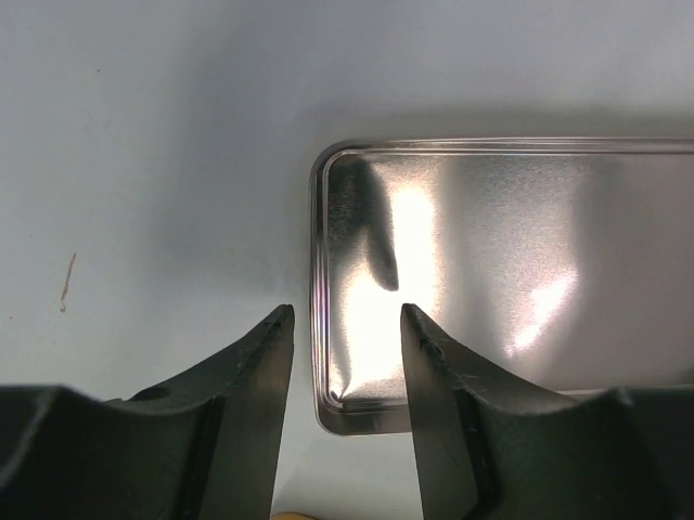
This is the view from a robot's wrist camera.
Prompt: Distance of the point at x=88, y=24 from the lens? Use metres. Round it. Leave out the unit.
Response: 0.12

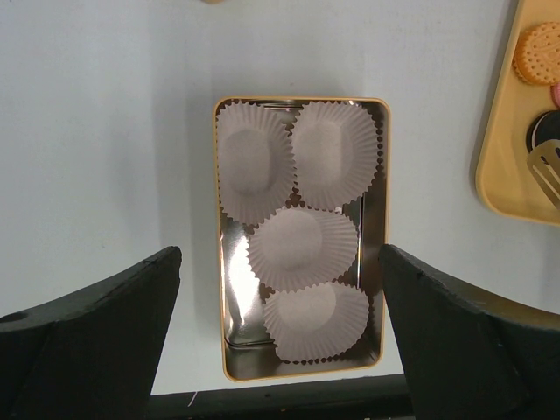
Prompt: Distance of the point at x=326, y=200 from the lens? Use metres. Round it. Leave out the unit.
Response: 0.25

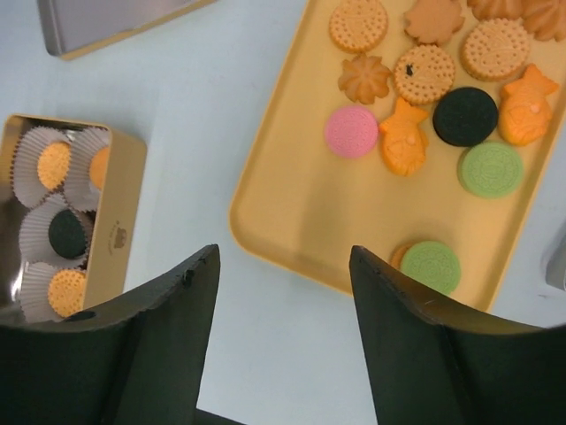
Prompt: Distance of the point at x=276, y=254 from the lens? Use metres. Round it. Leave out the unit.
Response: 0.30

